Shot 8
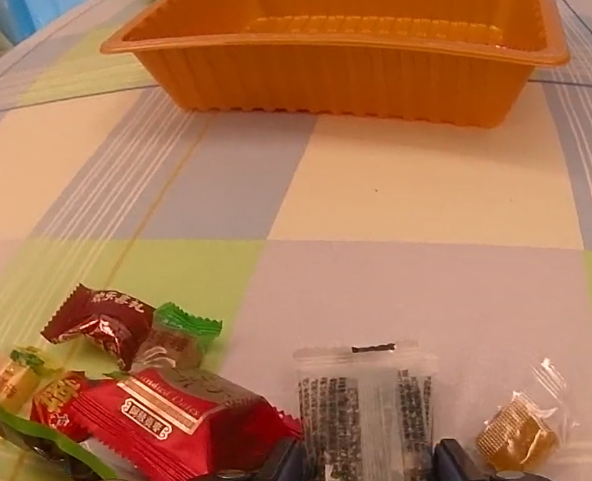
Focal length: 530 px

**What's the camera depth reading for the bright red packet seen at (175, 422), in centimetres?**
13.5cm

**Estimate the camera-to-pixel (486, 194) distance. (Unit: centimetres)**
25.6cm

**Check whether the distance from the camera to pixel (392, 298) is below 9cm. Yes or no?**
no

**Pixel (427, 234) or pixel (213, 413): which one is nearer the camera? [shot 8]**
pixel (213, 413)

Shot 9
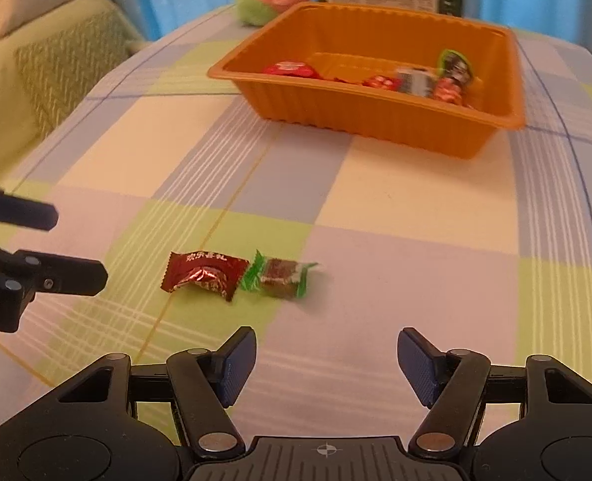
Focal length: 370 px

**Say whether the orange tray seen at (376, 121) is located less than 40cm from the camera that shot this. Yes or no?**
yes

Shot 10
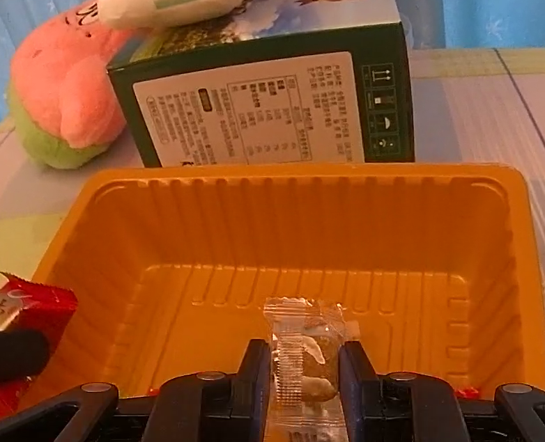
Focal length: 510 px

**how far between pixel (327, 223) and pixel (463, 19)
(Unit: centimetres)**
43.5cm

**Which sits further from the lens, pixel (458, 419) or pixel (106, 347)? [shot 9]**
pixel (106, 347)

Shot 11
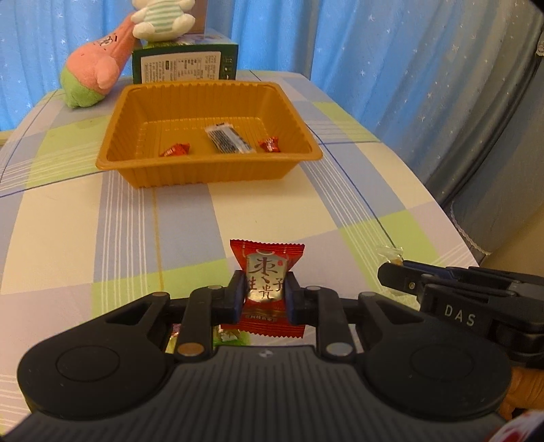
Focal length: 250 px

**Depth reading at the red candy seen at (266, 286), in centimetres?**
14.0cm

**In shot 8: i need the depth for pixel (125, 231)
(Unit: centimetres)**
27.3cm

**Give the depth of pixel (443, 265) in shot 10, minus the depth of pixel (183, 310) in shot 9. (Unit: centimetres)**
6.9cm

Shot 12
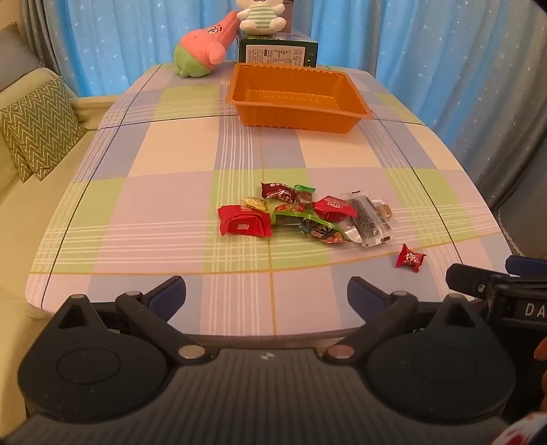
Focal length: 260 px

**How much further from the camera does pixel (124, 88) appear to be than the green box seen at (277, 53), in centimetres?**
50.7cm

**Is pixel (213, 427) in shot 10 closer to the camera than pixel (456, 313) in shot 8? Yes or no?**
yes

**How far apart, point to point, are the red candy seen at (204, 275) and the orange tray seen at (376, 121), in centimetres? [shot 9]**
18.6cm

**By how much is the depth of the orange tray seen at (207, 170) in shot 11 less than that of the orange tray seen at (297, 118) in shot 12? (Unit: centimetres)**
14.8cm

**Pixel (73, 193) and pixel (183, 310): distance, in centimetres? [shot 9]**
20.6cm

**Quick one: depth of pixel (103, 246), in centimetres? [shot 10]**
32.7cm

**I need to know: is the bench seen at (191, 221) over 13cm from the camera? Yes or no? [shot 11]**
yes

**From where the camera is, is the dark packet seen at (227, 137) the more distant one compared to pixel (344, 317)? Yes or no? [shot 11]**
yes

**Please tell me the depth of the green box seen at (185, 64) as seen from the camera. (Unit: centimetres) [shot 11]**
39.6cm

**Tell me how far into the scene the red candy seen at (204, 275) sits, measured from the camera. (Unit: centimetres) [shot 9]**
22.6cm

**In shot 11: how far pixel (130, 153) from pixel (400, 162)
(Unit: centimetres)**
48.9cm

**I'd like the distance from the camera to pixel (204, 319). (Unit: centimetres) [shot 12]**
24.6cm

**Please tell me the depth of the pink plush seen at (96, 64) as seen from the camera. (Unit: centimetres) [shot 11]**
35.6cm

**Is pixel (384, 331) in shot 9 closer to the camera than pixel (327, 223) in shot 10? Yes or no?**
yes

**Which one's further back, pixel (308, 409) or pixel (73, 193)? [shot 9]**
pixel (73, 193)

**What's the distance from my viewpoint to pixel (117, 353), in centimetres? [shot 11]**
5.2cm

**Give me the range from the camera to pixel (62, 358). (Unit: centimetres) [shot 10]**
28.1cm

